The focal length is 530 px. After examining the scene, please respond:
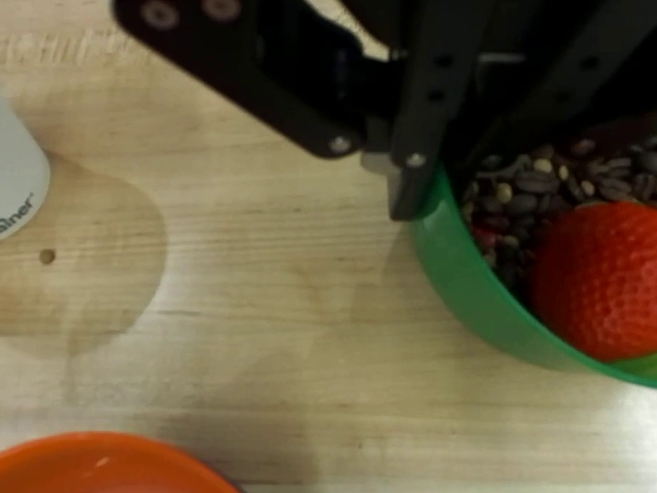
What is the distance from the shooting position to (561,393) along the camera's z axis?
0.653ft

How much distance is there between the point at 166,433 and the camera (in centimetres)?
19.8

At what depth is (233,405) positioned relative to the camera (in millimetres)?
201

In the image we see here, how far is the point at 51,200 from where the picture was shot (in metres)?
0.23

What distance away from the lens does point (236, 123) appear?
24.2cm

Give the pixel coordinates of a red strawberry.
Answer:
[624,282]
